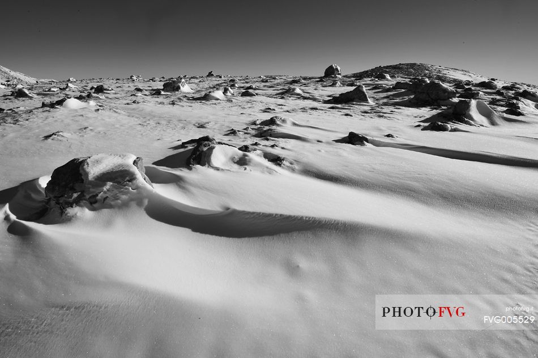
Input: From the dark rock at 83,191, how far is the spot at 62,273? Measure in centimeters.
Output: Approximately 93.6 centimeters
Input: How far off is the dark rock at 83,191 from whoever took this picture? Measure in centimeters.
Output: Approximately 325.8 centimeters
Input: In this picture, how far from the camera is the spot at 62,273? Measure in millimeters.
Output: Approximately 2614 millimeters
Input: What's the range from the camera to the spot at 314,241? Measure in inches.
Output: Approximately 117.8 inches
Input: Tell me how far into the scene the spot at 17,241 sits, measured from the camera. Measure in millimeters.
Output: Approximately 2848 millimeters
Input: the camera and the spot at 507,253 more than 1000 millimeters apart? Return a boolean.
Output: True
